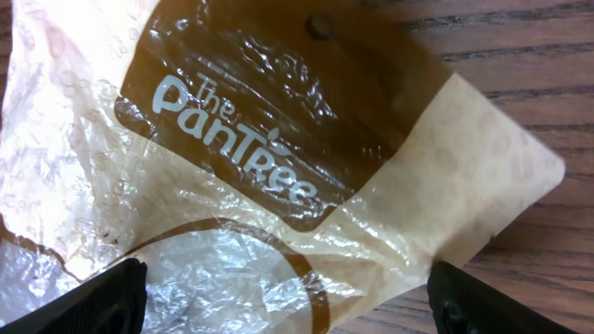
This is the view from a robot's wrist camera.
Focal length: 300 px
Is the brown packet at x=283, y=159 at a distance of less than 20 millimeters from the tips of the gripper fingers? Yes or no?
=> no
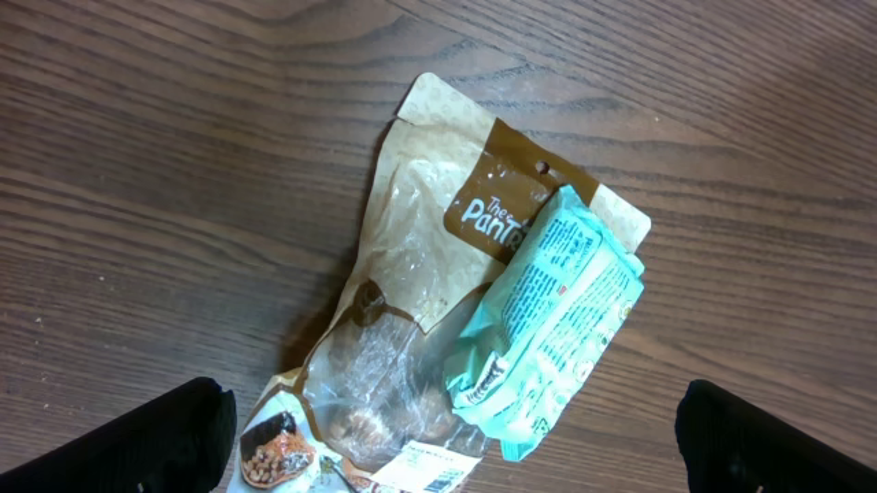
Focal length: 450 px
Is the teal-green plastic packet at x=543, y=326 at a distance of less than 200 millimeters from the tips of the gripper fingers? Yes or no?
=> yes
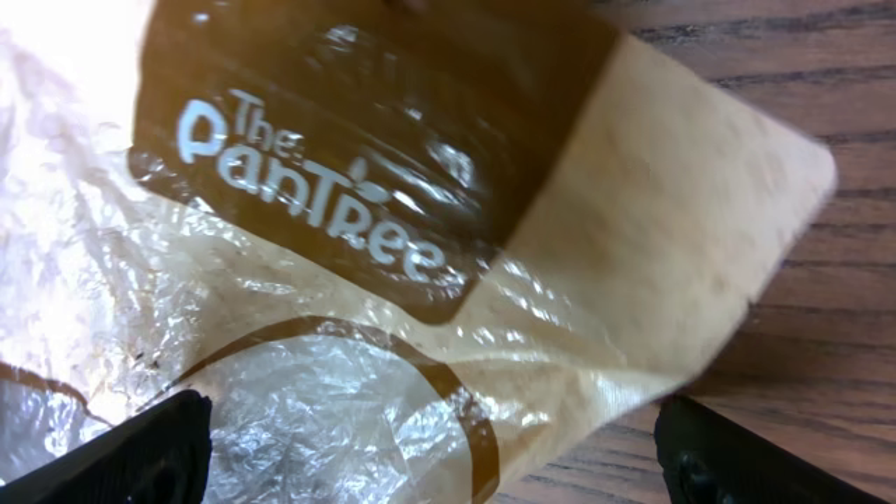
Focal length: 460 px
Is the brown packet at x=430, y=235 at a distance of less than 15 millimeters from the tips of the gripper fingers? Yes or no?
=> no
